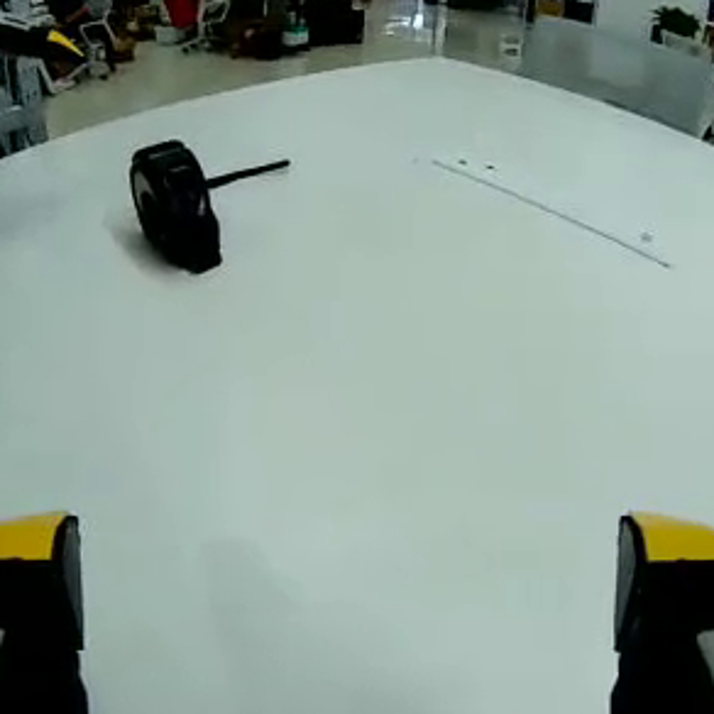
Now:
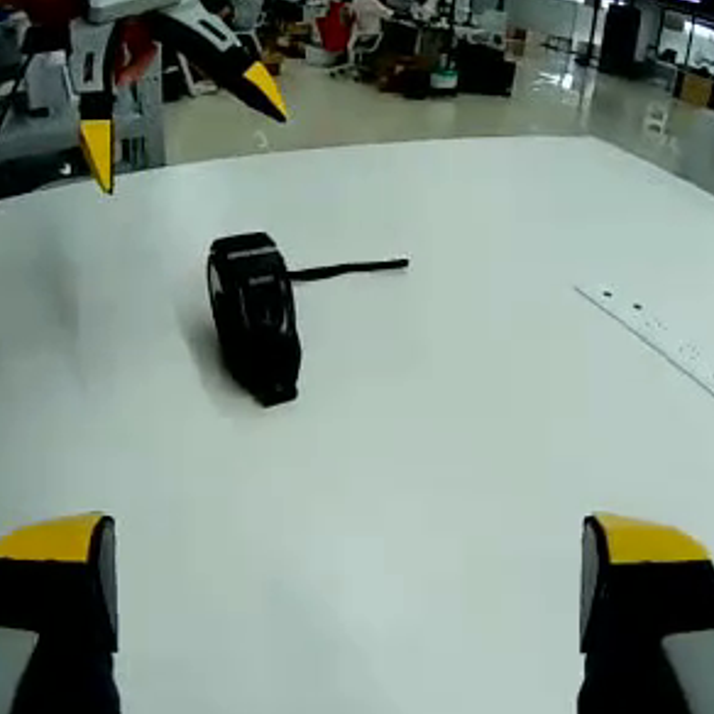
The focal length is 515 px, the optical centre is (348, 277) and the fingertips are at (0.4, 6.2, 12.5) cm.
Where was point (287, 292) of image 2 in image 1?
[201, 179]
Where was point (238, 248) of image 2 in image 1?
[156, 151]
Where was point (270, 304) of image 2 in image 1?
[190, 187]
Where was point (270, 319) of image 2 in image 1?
[192, 197]
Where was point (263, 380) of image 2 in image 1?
[190, 254]
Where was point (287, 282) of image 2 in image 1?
[199, 173]
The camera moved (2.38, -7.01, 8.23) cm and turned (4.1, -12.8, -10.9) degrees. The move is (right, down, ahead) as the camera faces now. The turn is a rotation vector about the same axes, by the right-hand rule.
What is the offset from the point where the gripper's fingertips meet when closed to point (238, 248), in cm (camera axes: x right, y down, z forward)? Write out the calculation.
Same point in image 1: (156, 151)
Lens distortion: too large to triangulate
Depth ~ 31.7 cm
Right of the camera = (x - centre x) * depth / focal length = (238 - 348) * 31.7 / 515 = -6.8 cm
Down from the camera = (y - centre y) * depth / focal length = (248 - 277) * 31.7 / 515 = -1.8 cm
From the fingertips = (right, down, depth) - fingertips = (-6.8, -1.8, 31.7) - (0.4, 6.2, 12.5) = (-7.2, -8.0, 19.2) cm
Between the fingers? no
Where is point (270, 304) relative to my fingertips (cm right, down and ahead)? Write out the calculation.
Same point in image 1: (190, 187)
Lens distortion: too large to triangulate
Depth ~ 31.0 cm
Right of the camera = (x - centre x) * depth / focal length = (270 - 348) * 31.0 / 515 = -4.7 cm
Down from the camera = (y - centre y) * depth / focal length = (304 - 277) * 31.0 / 515 = 1.6 cm
From the fingertips = (right, down, depth) - fingertips = (-4.7, 1.6, 31.0) - (0.4, 6.2, 12.5) = (-5.1, -4.6, 18.5) cm
Between the fingers? no
